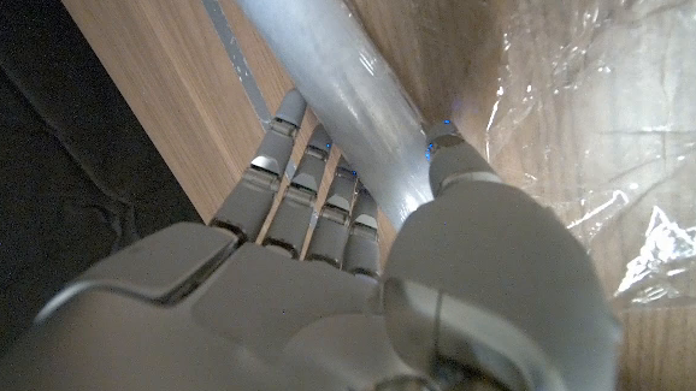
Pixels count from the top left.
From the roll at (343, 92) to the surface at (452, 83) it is 0.05m.
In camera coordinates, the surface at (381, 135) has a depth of 0.12m.
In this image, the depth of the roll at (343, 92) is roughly 0.11m.
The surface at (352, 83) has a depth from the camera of 0.11m.
